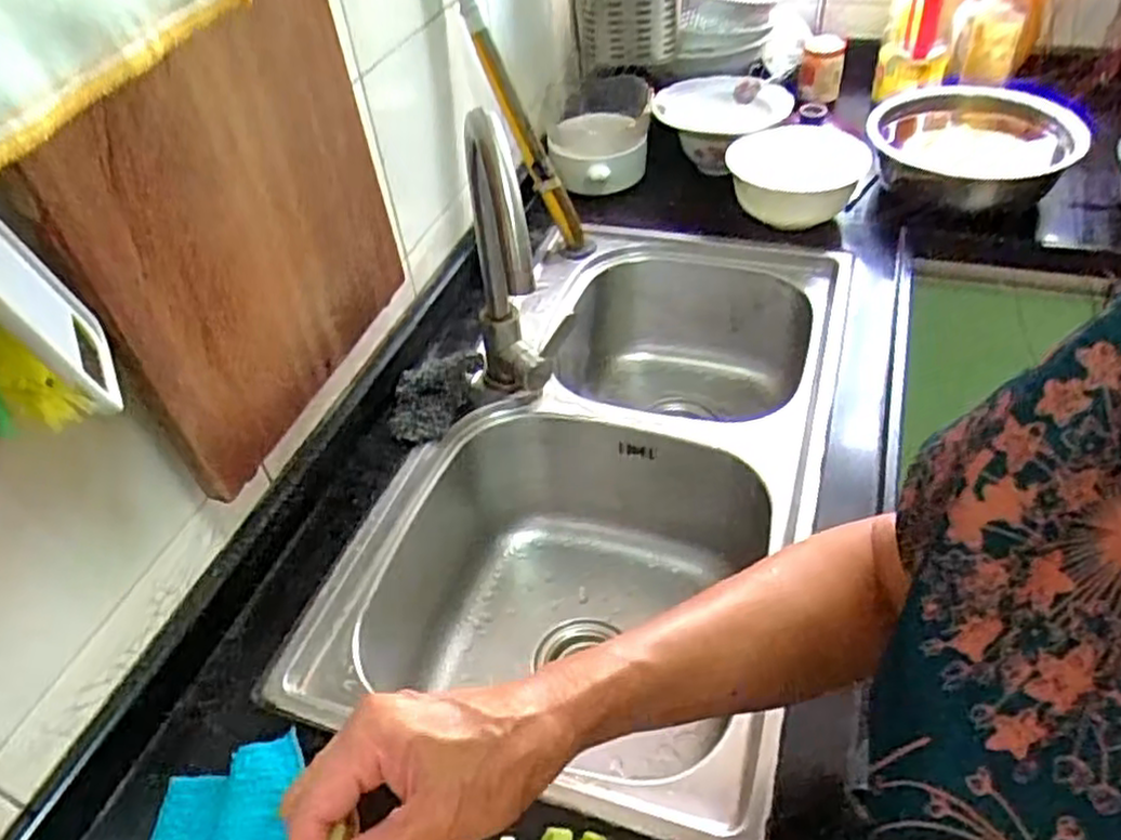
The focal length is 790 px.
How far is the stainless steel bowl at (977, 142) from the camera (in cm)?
114.1
